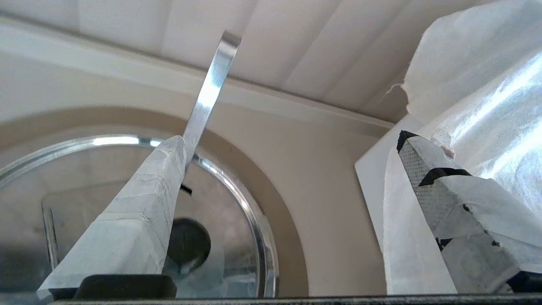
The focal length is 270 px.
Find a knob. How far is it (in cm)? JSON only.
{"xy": [190, 244], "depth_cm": 22.6}
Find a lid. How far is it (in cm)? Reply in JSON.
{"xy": [228, 228], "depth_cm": 26.1}
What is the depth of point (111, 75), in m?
0.29
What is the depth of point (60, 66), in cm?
26.6
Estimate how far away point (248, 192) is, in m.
0.28
